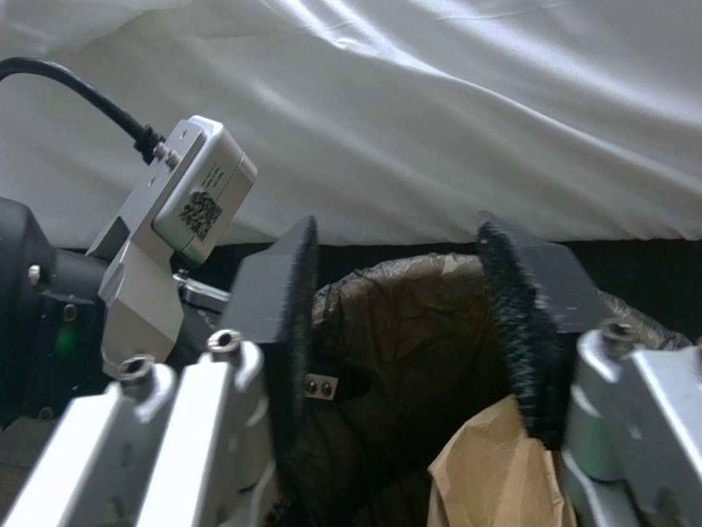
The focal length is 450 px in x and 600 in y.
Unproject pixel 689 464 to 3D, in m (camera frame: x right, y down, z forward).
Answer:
(0.045, 0.020, 0.058)

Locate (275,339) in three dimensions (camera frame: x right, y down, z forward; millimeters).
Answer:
(-14, 11, 86)

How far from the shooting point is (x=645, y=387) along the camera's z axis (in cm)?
6.8

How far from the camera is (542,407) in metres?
0.09

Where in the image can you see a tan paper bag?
(489, 480)

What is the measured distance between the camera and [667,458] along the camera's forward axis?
0.06 m

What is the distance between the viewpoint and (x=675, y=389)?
0.07m

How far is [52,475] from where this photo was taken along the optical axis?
66 mm

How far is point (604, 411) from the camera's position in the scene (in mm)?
78

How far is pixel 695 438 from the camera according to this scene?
2.34 inches

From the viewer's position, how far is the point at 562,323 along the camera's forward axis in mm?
85
